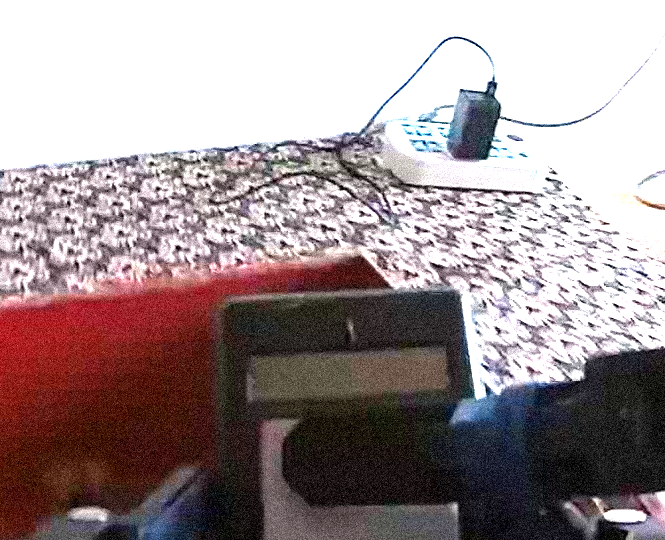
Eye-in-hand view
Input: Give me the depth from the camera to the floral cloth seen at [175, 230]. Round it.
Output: 61 centimeters.
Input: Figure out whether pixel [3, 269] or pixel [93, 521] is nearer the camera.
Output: Pixel [93, 521].
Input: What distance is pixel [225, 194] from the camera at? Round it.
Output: 67 centimeters.
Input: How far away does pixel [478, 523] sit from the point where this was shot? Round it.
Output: 13 centimeters.
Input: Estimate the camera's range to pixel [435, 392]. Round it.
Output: 15 centimeters.
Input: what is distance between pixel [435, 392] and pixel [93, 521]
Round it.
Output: 7 centimeters.
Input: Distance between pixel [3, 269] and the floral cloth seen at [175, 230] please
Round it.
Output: 15 centimeters.
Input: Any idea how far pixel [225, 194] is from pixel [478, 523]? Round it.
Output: 57 centimeters.
